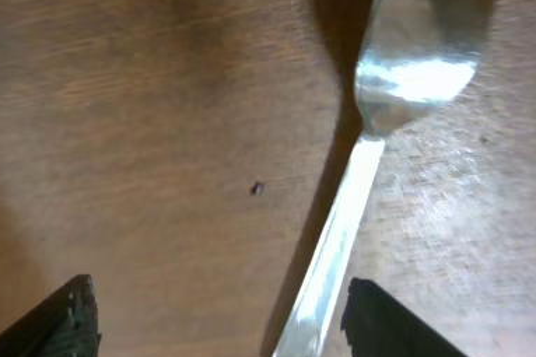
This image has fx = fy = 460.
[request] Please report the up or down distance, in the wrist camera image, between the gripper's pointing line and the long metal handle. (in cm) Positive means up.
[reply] -7.9
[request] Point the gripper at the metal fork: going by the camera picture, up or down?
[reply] up
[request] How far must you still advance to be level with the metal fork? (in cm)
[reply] 3.5
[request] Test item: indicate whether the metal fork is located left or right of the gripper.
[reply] right
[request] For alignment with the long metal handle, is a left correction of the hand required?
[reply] No
